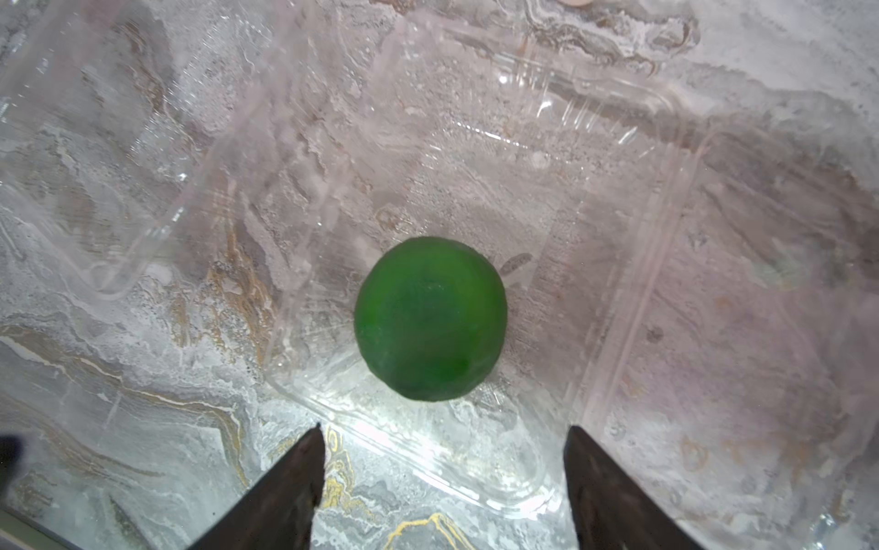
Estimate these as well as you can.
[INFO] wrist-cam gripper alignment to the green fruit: left: 0.4 centimetres, up: 2.1 centimetres
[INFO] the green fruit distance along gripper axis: 4.5 centimetres
